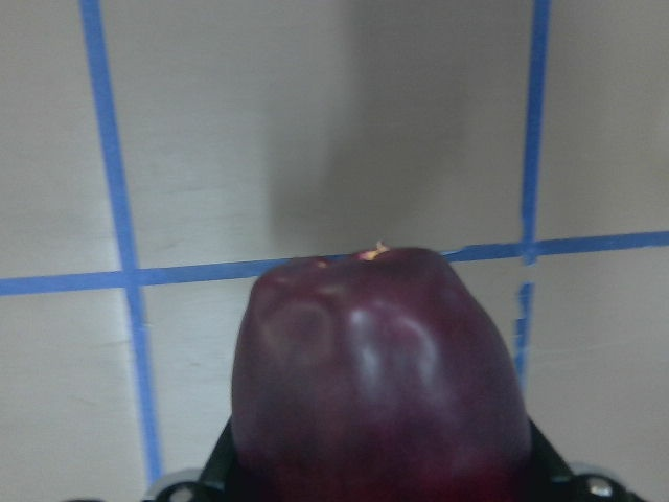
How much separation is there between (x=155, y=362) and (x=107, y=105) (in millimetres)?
153

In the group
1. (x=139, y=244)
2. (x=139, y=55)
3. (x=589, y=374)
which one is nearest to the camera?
(x=139, y=55)

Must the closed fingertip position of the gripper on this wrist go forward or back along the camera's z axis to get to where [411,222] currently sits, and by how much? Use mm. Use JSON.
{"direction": "forward", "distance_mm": 134}

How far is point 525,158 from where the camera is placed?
0.29 metres

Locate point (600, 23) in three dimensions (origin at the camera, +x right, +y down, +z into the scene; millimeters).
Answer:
(150, -130, 276)

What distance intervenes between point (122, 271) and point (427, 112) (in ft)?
0.66

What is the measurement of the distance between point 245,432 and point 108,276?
19.1cm

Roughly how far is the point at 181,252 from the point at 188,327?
0.05 meters

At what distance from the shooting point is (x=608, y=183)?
0.30 meters

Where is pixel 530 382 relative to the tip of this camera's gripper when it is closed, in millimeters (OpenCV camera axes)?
(119, 32, 169)

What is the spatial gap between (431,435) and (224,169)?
0.658 feet

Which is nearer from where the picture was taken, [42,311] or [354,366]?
[354,366]

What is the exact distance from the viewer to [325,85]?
0.27 meters

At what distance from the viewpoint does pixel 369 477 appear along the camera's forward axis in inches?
4.68

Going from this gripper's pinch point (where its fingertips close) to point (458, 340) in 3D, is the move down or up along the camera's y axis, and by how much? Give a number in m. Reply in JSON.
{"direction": "up", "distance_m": 0.034}

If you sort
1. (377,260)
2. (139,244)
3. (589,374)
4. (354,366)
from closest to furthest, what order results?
1. (354,366)
2. (377,260)
3. (139,244)
4. (589,374)

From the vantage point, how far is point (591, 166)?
0.30 metres

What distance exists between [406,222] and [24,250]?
222 mm

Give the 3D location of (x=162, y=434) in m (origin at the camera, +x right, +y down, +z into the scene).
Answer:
(-0.114, 0.119, 0.312)

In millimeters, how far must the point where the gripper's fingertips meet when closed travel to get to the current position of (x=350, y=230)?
149

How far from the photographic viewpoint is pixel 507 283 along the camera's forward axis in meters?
0.31

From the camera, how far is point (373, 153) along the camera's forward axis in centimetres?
28.2

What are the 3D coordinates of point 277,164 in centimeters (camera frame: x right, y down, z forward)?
(-3.5, -4.9, 27.8)

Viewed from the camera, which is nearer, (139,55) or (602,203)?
(139,55)

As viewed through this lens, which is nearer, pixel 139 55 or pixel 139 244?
pixel 139 55

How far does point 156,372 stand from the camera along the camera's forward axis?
11.88 inches

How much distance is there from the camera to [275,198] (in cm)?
28.3
